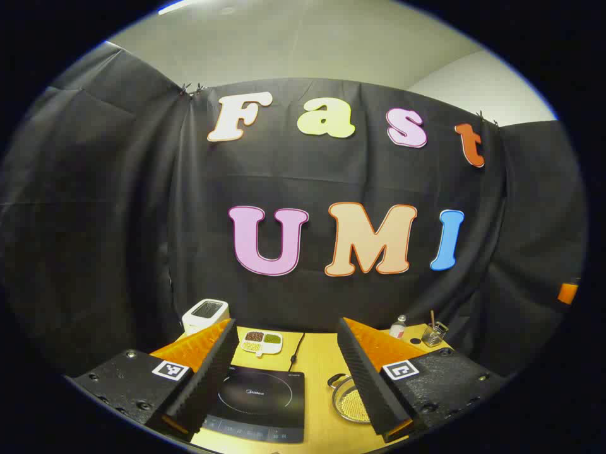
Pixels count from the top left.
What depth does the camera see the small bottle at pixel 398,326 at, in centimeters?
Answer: The estimated depth of the small bottle at pixel 398,326 from the camera is 58.8 centimeters.
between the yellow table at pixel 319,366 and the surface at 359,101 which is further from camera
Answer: Of the yellow table at pixel 319,366 and the surface at 359,101, the more distant from the viewpoint is the surface at 359,101.
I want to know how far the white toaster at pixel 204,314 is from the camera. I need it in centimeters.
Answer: The white toaster at pixel 204,314 lies at roughly 57.2 centimeters from the camera.
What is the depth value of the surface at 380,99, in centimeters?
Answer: The camera is separated from the surface at 380,99 by 68.8 centimeters.
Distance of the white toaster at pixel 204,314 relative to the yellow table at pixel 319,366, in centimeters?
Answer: The white toaster at pixel 204,314 lies at a distance from the yellow table at pixel 319,366 of about 44.6 centimeters.
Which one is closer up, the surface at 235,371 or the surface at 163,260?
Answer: Between the surface at 235,371 and the surface at 163,260, the one closer to the camera is the surface at 235,371.
